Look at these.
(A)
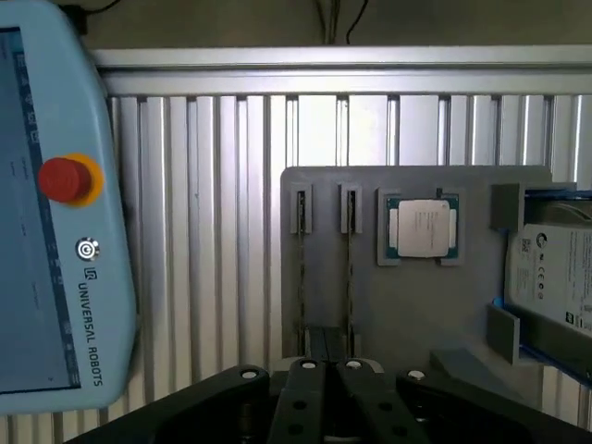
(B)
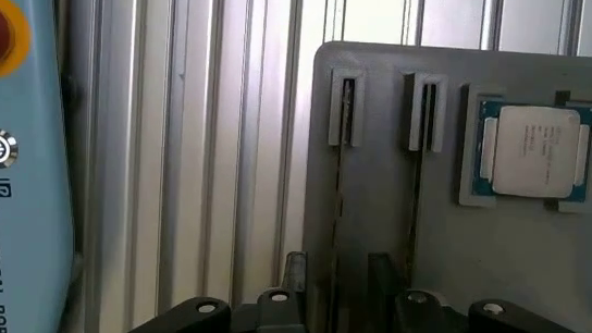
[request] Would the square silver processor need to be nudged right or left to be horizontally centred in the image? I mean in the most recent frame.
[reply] left
